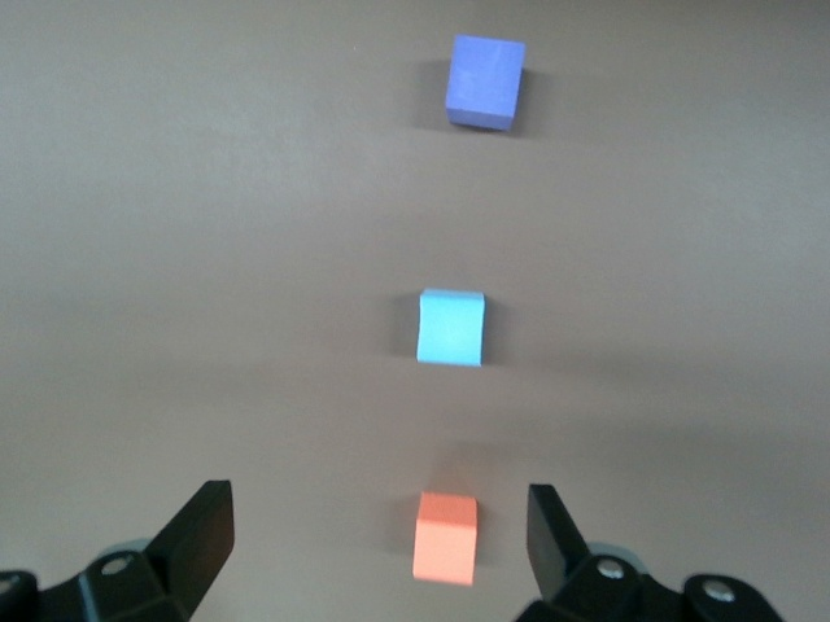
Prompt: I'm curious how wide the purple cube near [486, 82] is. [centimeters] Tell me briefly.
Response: That'd be about 6.0 cm.

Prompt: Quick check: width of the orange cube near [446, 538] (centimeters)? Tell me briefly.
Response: Close to 6.2 cm.

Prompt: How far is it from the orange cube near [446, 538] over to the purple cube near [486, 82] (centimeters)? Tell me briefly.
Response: Around 43.3 cm.

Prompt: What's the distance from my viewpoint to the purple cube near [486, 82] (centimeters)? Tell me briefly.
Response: It's 43.0 cm away.

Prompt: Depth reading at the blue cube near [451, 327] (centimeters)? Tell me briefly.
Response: It's about 46.3 cm away.

